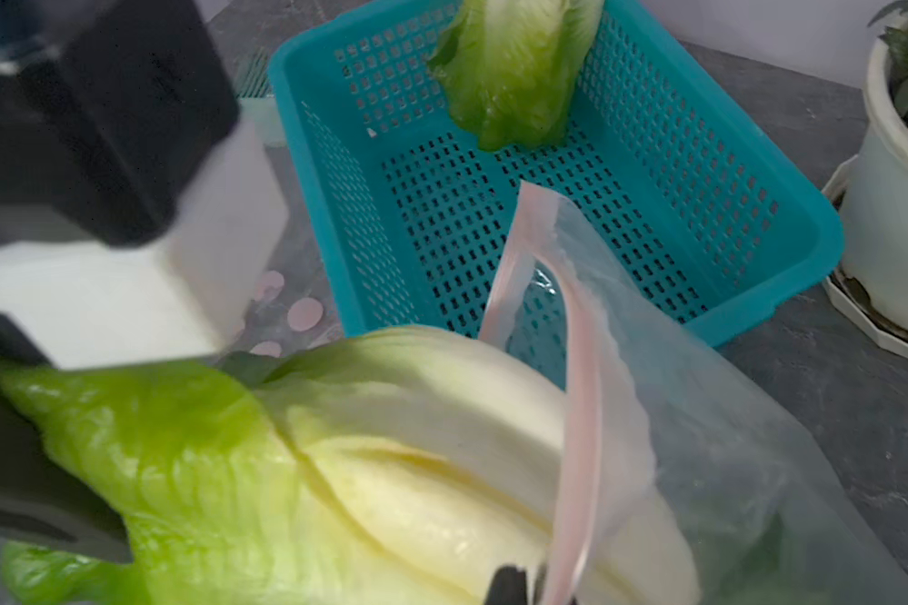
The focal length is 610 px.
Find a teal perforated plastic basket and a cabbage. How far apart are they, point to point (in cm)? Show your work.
Teal perforated plastic basket: at (719, 226), depth ≈ 40.4 cm
Cabbage: at (513, 44), depth ≈ 44.3 cm
Offset in the image plane ≈ 18.5 cm
Depth offset = 44.3 - 40.4 = 3.9 cm
Distance = sqrt(offset in the image plane^2 + depth offset^2) = sqrt(18.5^2 + 3.9^2) = 18.9 cm
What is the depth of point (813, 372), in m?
0.392
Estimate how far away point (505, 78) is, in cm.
45.6
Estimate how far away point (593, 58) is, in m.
0.502
